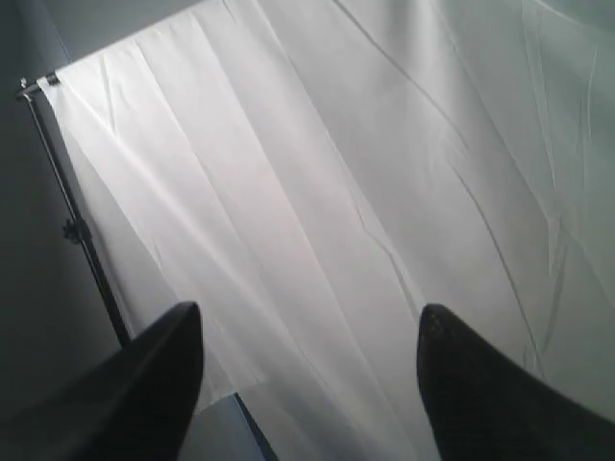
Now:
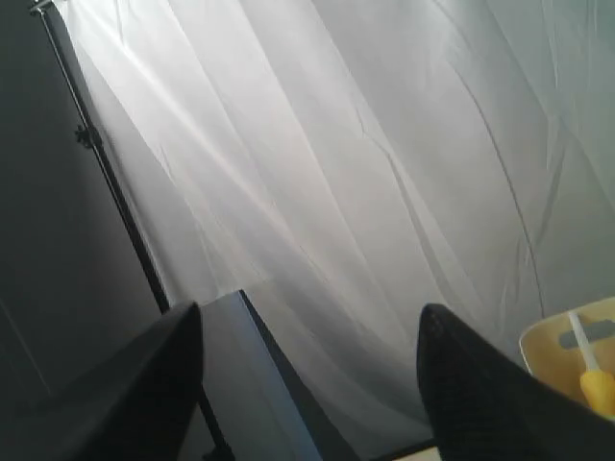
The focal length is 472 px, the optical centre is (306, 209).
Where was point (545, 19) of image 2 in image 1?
[543, 129]
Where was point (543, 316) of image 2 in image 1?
hidden
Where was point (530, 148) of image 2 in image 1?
[533, 252]
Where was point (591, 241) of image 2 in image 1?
[596, 346]
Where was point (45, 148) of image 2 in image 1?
[28, 238]
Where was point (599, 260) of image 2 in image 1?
[604, 366]
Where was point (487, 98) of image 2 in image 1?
[488, 202]
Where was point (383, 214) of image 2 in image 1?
[385, 315]
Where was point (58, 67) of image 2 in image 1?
[46, 157]
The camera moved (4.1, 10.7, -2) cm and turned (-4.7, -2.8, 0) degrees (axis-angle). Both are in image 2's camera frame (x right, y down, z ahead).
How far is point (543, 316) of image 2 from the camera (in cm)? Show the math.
Match in image 1: hidden, so can't triangulate
Estimated depth ≈ 83.2 cm
